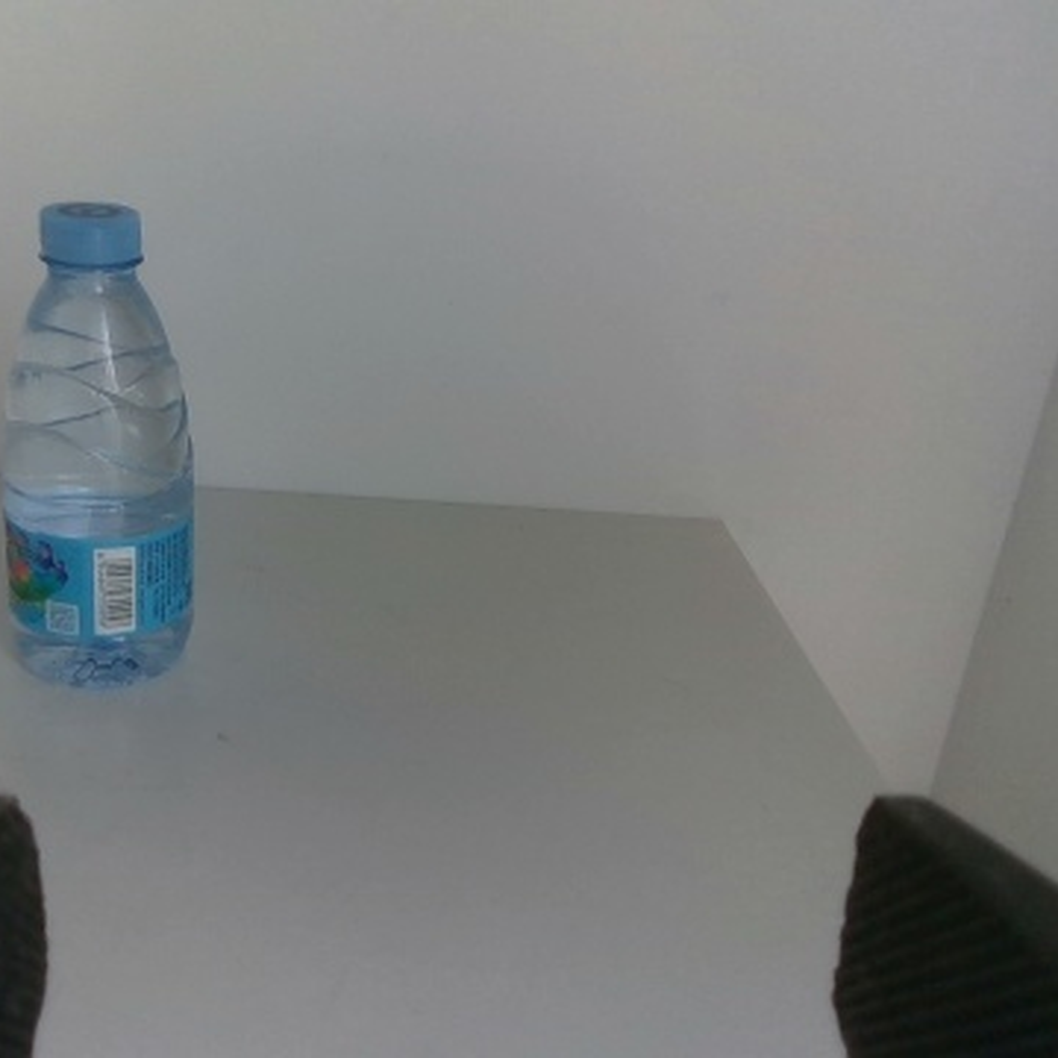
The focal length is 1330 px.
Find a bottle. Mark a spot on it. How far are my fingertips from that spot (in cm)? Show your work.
Where the fingertips would meet: pixel (456, 881), depth ~ 11.9 cm
Bottle: pixel (98, 445), depth ~ 45.9 cm
Forward = object depth - fingertip depth = 45.9 - 11.9 = 34.0 cm
Right of the fingertips ~ -10.5 cm
Down from the fingertips ~ -6.0 cm
Straight-line distance = sqrt(forward**2 + right**2 + down**2) = sqrt(34.0**2 + (-10.5)**2 + (-6.0)**2) = 36.1 cm
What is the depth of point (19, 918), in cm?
11.0
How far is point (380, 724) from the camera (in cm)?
48.3
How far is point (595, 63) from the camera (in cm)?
58.3
